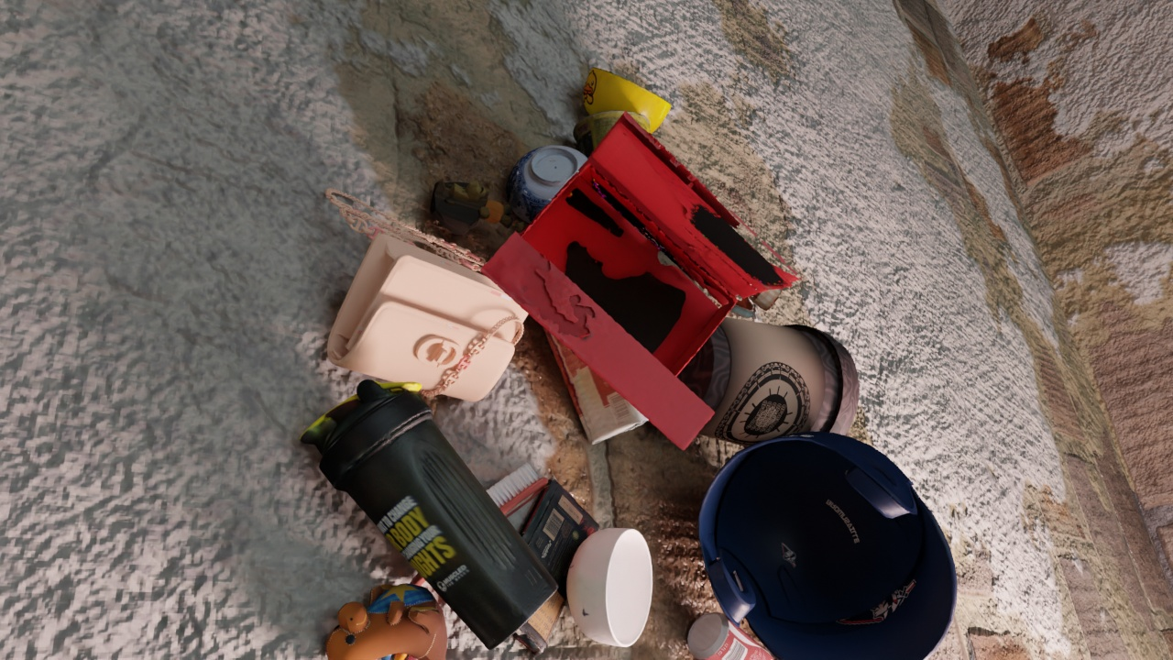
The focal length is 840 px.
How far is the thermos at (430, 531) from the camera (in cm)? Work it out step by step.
Edges: (359, 383), (544, 647)
Real size parallel to the image plane ≈ 25.2 cm
Size in pixels = √((544 − 359)² + (647 − 383)²) = 322 px
Depth = focal length × real size ÷ size in pixels = 840 × 25.2 ÷ 322 = 65.7 cm
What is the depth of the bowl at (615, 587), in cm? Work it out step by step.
Edges: (610, 527), (610, 646)
Real size parallel to the image plane ≈ 11.1 cm
Size in pixels = 646 − 527 = 119 px
Depth = focal length × real size ÷ size in pixels = 840 × 11.1 ÷ 119 = 78.4 cm
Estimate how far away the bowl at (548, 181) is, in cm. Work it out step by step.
Edges: (573, 147), (514, 214)
Real size parallel to the image plane ≈ 10.0 cm
Size in pixels = √((573 − 514)² + (214 − 147)²) = 89 px
Depth = focal length × real size ÷ size in pixels = 840 × 10.0 ÷ 89 = 94.4 cm
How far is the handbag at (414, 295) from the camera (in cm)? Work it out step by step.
Edges: (327, 189), (483, 397)
Real size parallel to the image plane ≈ 24.3 cm
Size in pixels = √((483 − 327)² + (397 − 189)²) = 260 px
Depth = focal length × real size ÷ size in pixels = 840 × 24.3 ÷ 260 = 78.5 cm
